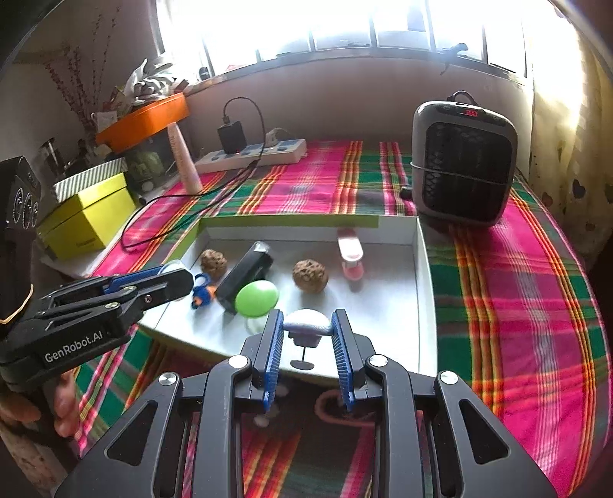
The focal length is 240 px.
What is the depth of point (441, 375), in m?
0.066
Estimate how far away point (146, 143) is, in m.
0.433
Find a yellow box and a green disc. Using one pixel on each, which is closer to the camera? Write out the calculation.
Yellow box: pixel (109, 204), depth ≈ 36.3 cm
Green disc: pixel (258, 296), depth ≈ 16.9 cm
Depths: 16.9 < 36.3
Answer: green disc
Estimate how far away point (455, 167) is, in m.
0.187
